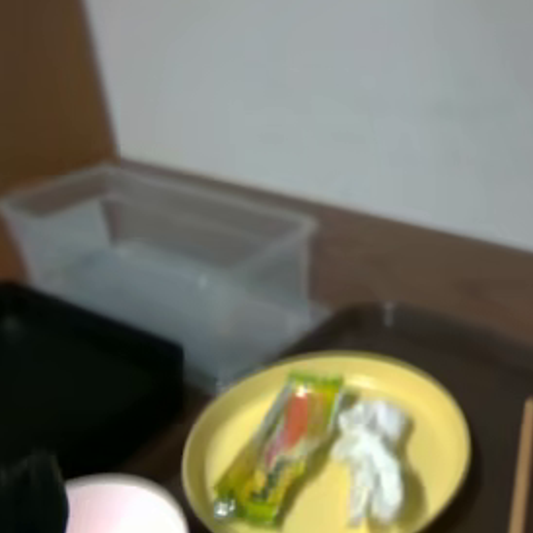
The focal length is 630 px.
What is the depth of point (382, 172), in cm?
75.4
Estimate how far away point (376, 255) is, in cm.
68.9
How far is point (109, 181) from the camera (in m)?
0.687
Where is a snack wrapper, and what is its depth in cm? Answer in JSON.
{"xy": [255, 487], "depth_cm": 39.6}
